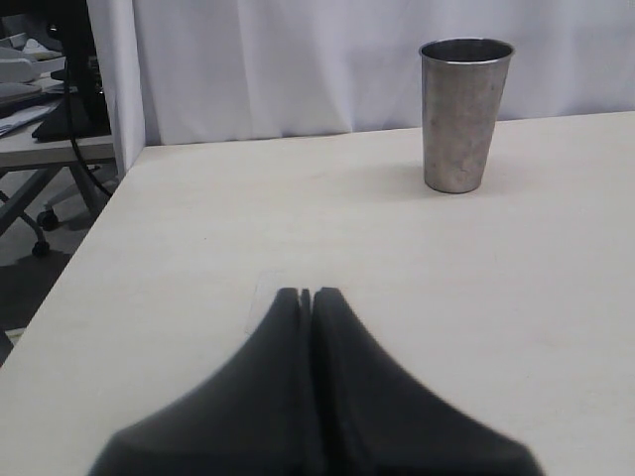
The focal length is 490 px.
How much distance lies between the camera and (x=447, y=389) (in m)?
0.320

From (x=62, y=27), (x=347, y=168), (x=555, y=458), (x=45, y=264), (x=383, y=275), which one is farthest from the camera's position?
(x=45, y=264)

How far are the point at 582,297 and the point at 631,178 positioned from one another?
22.1cm

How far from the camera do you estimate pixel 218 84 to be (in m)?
0.656

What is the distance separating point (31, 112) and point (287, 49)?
576 millimetres

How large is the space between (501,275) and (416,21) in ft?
1.196

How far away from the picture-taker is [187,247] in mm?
484

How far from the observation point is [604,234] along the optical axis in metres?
0.448

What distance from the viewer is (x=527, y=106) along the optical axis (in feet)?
2.236

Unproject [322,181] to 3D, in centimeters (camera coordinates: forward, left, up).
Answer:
(57.9, -0.9, 4.0)

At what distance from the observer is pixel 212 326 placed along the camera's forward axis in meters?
0.386

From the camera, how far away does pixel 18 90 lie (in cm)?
102.4

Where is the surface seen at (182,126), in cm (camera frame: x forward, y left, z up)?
(69.2, 18.9, 12.6)

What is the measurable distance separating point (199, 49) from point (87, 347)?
1.326 ft

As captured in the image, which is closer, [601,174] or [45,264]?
[601,174]

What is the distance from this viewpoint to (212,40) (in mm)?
624

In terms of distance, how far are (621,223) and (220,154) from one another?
18.64 inches

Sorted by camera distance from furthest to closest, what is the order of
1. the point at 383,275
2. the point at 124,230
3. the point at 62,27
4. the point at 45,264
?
the point at 45,264 > the point at 62,27 > the point at 124,230 > the point at 383,275

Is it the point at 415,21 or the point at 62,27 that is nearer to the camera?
the point at 415,21

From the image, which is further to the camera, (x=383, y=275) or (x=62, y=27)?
(x=62, y=27)

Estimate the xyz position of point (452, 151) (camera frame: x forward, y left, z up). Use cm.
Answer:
(49.5, -13.9, 6.5)

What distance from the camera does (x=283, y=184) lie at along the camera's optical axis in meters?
0.580

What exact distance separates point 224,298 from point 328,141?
0.332 metres
